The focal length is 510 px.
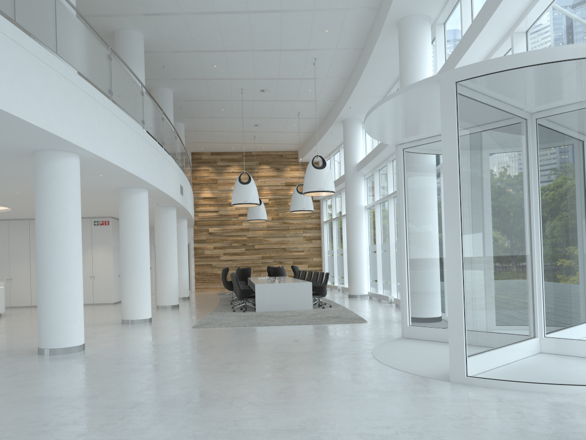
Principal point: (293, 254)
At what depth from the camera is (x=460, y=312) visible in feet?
16.8

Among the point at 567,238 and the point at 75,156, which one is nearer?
the point at 567,238

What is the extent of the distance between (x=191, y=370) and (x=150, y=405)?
1529 millimetres

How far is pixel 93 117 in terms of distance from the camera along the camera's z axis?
318 inches

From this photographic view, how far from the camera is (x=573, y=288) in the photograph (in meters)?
4.63

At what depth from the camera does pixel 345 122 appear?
17.5 m

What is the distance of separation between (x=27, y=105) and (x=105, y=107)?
2.42 m

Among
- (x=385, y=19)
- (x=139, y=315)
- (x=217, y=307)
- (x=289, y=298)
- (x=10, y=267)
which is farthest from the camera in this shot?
(x=10, y=267)

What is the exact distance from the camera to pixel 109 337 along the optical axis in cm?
935

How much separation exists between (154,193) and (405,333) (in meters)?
7.51

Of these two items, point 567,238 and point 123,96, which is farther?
point 123,96

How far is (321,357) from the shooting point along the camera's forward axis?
6755 mm

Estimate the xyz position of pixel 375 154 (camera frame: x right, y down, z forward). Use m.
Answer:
(2.43, -2.98, 15.00)

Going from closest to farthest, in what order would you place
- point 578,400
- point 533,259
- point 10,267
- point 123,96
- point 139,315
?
point 578,400 → point 533,259 → point 123,96 → point 139,315 → point 10,267

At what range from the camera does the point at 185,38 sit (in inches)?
478

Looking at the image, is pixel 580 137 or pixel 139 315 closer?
pixel 580 137

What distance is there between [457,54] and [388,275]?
8926mm

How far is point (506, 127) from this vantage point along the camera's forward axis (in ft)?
16.0

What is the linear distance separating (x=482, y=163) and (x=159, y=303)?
12149 millimetres

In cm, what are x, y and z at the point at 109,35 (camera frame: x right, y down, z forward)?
(-430, -512, 1185)

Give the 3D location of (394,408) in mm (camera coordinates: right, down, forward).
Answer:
(869, 1315, 4365)

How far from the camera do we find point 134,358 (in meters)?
7.15

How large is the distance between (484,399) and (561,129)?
2.56 meters
